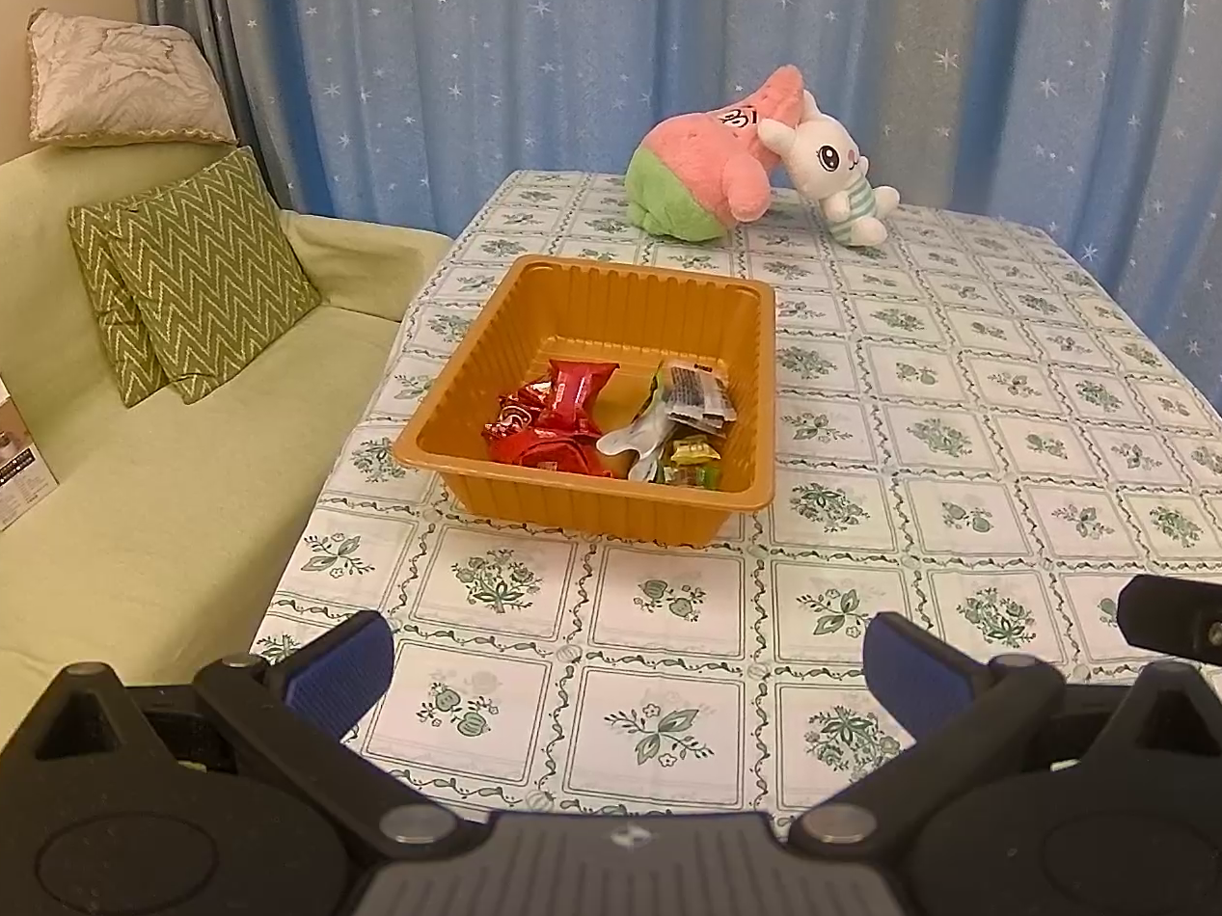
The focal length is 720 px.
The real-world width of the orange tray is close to 21.5 cm.
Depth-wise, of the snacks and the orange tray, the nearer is the snacks.
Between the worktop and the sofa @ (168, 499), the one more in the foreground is the worktop.
